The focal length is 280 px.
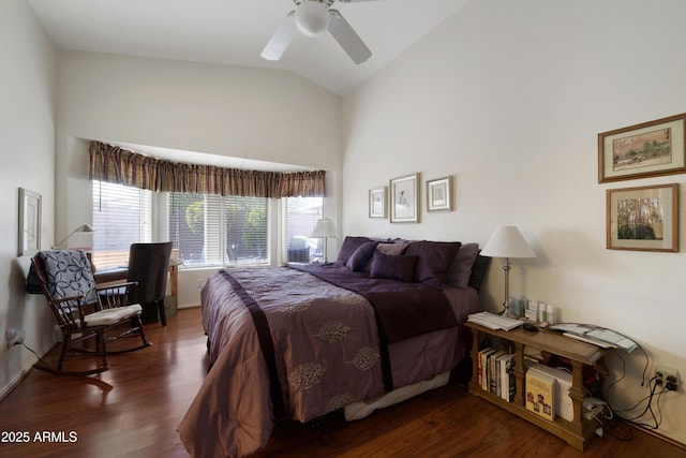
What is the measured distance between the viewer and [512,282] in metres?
2.29

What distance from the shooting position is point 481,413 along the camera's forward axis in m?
1.79

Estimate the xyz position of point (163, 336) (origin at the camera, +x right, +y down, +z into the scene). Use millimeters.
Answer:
(-1935, 1155, 3033)

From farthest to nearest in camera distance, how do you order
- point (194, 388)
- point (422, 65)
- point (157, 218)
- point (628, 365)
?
1. point (157, 218)
2. point (422, 65)
3. point (194, 388)
4. point (628, 365)

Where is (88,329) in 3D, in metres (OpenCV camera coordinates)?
(-2.08, 0.82, 2.30)

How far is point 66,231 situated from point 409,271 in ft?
11.8

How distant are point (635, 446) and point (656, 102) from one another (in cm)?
190

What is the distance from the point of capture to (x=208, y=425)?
1.28 meters

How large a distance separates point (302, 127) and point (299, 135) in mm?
146

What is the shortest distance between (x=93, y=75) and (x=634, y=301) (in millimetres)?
5151

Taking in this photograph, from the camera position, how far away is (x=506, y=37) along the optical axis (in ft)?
7.62

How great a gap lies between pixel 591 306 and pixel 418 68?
277 cm

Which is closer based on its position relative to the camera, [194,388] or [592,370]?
[592,370]

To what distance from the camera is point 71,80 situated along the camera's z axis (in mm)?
3010

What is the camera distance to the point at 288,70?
160 inches

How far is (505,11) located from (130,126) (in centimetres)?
394

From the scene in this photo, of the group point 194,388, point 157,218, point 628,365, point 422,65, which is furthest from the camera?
point 157,218

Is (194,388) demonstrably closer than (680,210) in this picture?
No

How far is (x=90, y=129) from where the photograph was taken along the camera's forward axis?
3.08 metres

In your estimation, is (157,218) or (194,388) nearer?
(194,388)

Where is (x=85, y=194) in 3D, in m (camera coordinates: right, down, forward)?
(-2.93, -0.39, 3.20)

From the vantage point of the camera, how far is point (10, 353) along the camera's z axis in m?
2.05

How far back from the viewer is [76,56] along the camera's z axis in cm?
304
